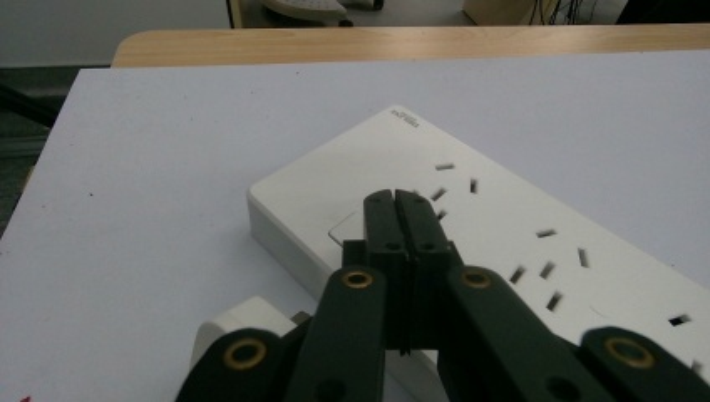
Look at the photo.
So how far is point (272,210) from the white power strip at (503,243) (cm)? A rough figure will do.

8 cm.

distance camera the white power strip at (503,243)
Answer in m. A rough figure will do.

0.12 m.

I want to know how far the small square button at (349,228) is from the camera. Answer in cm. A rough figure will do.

12 cm.

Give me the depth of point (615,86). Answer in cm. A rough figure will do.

26 cm.

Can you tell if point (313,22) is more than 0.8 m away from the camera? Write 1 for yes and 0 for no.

1

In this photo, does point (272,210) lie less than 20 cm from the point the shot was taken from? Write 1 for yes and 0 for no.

1

